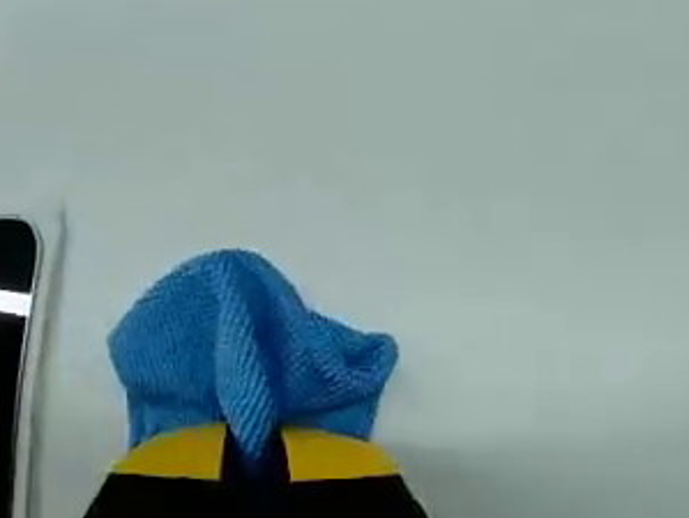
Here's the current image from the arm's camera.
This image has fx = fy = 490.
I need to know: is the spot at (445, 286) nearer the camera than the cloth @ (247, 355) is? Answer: No.
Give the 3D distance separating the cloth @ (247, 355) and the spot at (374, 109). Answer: 96 millimetres.
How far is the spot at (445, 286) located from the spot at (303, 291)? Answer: 42 millimetres.
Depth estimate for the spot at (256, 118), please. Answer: 160 millimetres.
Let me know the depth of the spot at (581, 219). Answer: 149 millimetres.
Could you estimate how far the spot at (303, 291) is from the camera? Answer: 141 millimetres.
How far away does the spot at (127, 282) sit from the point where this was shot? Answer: 141 millimetres.
